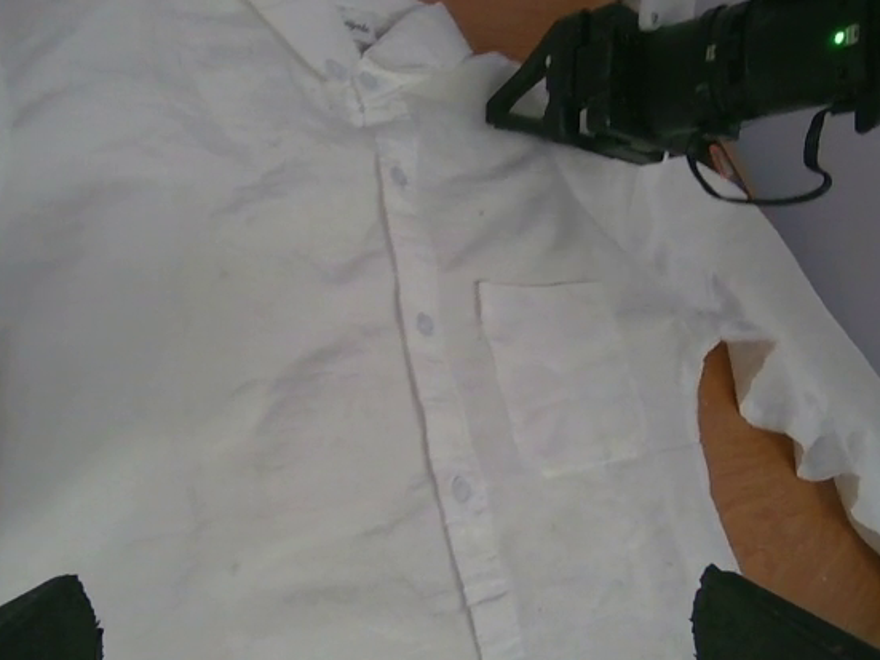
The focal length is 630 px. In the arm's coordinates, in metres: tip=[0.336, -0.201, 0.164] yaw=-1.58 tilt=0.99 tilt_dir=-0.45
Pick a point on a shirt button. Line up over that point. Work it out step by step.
Shirt button: pixel (460, 488)
Going straight down, the gripper lands at: (155, 643)
Offset right in the image ≈ 0.132 m
Offset up in the image ≈ 0.071 m
Image right, in the arm's axes = (cos(yaw), sin(yaw)) = (cos(-1.58), sin(-1.58)) = (-0.009, -1.000)
Image up, in the arm's axes = (-sin(yaw), cos(yaw)) = (1.000, -0.009)
Move = offset right × image right + offset up × image up = 0.132 × (-0.009, -1.000) + 0.071 × (1.000, -0.009) = (0.070, -0.133) m
Goal = tip + move = (0.336, -0.201) + (0.070, -0.133) = (0.406, -0.334) m
Length of the move = √(0.070² + (-0.133)²) = 0.150 m
Lined up before the move (within 0.02 m)? 0.150 ≥ 0.02, so no
